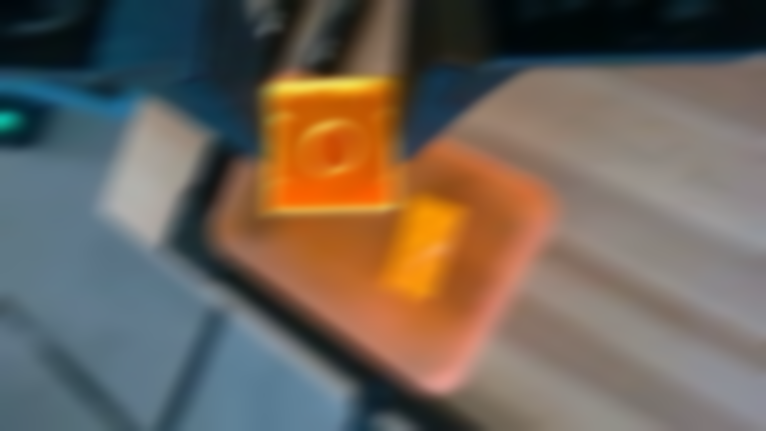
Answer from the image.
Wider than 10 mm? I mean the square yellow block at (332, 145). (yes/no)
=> Yes
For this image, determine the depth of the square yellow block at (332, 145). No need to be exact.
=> Close to 96 mm.
